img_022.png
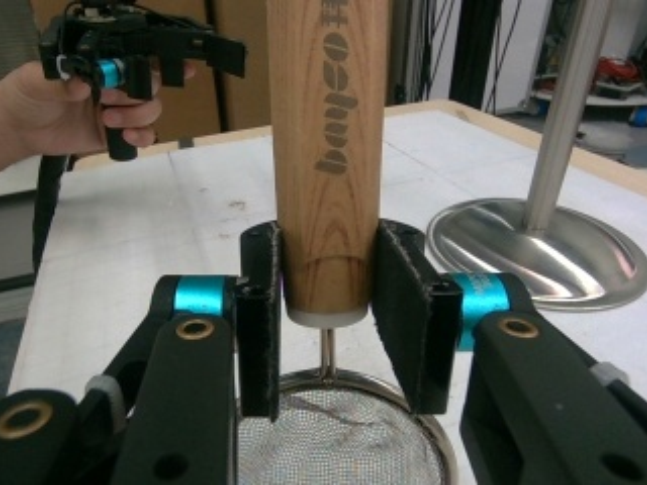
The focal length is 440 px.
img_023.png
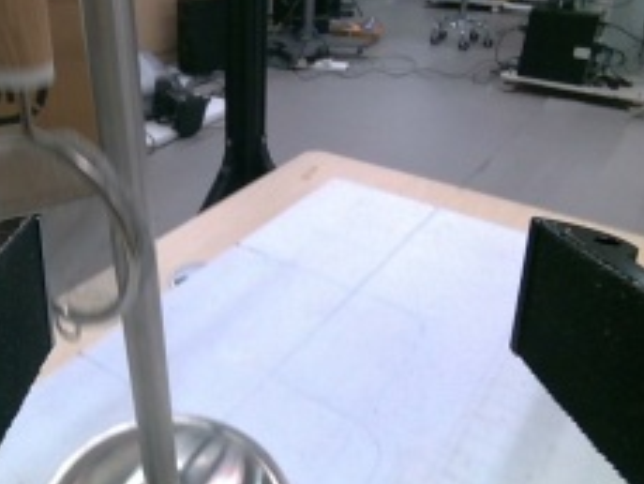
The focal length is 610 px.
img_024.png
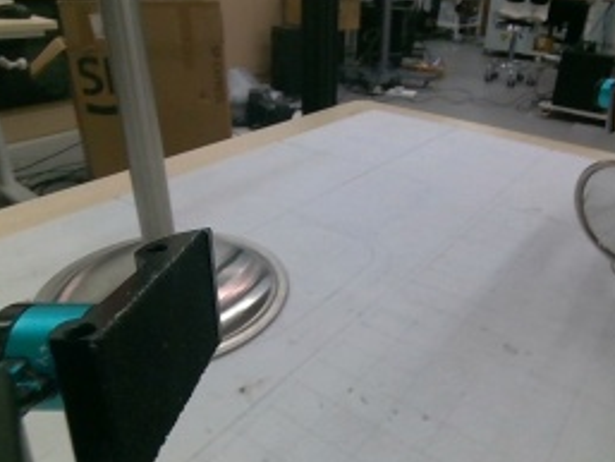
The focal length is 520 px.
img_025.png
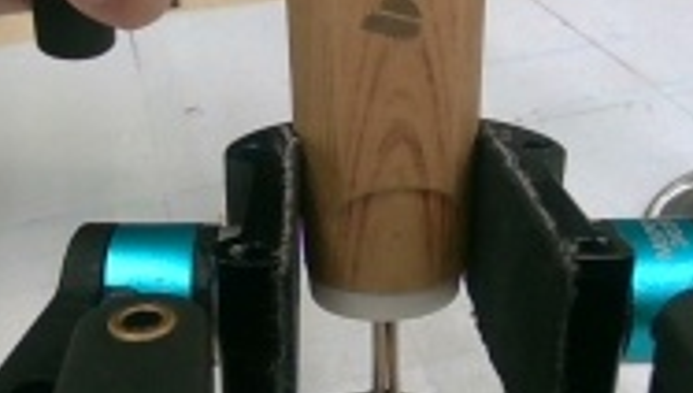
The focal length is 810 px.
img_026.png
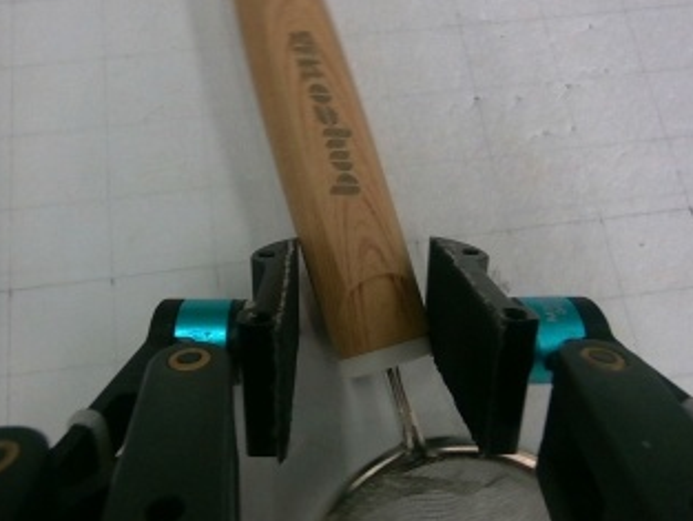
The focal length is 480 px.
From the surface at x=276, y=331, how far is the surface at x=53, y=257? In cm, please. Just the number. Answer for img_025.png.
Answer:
26.6
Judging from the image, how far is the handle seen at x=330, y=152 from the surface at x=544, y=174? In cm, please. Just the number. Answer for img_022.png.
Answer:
27.1
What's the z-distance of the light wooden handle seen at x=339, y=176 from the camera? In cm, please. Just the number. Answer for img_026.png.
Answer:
9.0
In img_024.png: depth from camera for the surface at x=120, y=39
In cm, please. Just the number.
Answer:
25.9
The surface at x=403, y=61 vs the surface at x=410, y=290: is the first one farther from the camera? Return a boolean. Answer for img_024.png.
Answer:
True
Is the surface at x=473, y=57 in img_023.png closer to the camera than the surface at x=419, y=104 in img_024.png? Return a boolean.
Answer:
False
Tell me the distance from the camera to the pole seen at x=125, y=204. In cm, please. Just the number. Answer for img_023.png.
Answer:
22.7
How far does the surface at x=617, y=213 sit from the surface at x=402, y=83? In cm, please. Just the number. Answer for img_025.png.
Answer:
27.0
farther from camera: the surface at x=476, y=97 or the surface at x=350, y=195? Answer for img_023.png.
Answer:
surface at x=476, y=97
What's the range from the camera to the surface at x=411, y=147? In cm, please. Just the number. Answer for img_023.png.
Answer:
258.2
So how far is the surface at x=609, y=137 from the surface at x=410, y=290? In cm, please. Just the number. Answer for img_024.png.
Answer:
292.6
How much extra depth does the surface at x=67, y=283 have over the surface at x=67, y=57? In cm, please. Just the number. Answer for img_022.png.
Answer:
6.8
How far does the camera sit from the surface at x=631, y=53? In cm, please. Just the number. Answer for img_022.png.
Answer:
328.6
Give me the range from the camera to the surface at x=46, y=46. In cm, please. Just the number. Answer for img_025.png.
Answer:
22.9
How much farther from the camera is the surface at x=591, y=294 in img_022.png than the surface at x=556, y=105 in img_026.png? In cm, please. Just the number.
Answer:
15.8
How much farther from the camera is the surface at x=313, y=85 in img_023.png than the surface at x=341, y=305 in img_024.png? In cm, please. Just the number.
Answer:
290.4
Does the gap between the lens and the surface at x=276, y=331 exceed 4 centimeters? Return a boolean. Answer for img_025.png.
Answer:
True
